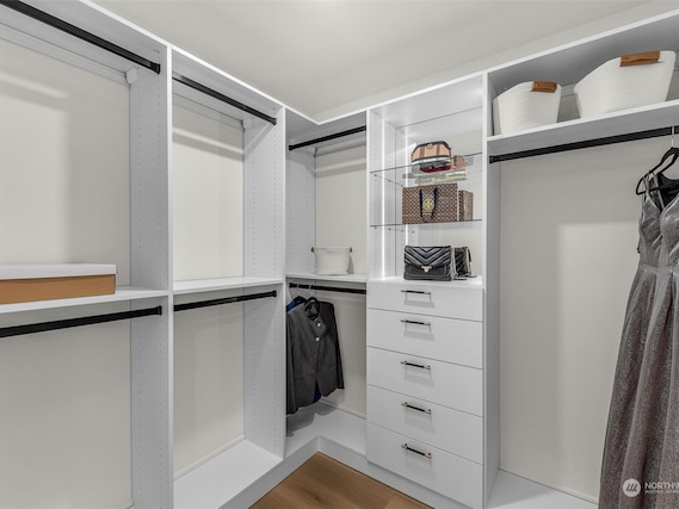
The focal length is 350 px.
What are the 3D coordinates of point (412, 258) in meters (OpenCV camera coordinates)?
(0.39, 0.02, 1.86)

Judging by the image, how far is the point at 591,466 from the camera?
69.3 inches

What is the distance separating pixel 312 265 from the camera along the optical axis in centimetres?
271

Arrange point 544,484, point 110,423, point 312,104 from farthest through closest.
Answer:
point 312,104
point 544,484
point 110,423

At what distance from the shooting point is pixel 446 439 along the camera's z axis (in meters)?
1.73

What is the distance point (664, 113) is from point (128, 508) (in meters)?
2.87

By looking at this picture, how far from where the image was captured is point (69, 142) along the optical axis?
1.45m

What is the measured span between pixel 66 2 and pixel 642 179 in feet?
7.38

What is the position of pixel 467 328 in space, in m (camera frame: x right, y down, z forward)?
(0.61, 0.35, 1.66)

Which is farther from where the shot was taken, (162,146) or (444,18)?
(444,18)

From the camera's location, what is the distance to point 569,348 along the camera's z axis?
1811 millimetres

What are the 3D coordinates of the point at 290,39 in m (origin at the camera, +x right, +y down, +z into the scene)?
(-0.27, -1.18, 1.88)

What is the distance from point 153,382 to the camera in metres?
1.53

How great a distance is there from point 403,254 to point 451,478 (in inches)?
46.0

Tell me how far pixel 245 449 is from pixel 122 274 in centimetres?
130

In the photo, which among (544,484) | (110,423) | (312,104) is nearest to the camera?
(110,423)

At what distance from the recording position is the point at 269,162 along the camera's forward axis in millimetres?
2074

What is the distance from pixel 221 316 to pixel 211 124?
115 centimetres

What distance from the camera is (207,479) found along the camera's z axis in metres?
1.83

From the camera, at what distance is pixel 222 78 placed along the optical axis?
64.6 inches

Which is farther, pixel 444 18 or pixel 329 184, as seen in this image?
pixel 329 184

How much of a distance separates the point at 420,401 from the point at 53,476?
1672 mm

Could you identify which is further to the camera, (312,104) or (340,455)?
(312,104)
